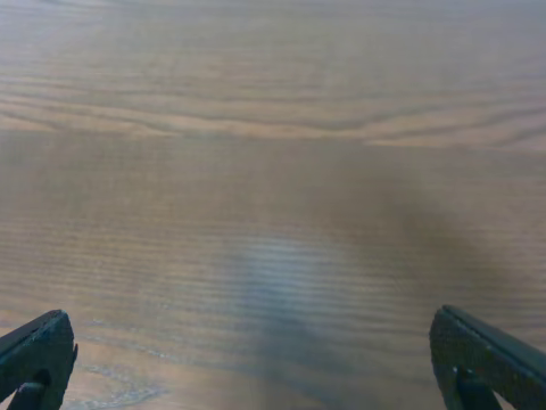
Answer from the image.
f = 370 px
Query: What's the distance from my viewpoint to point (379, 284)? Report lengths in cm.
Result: 21.4 centimetres
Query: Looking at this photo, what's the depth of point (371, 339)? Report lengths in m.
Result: 0.195 metres
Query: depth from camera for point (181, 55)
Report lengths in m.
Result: 0.353 metres
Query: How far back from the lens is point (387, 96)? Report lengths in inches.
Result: 12.4 inches
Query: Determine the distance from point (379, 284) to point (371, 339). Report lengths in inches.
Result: 1.3 inches
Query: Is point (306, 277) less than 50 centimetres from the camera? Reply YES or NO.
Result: YES
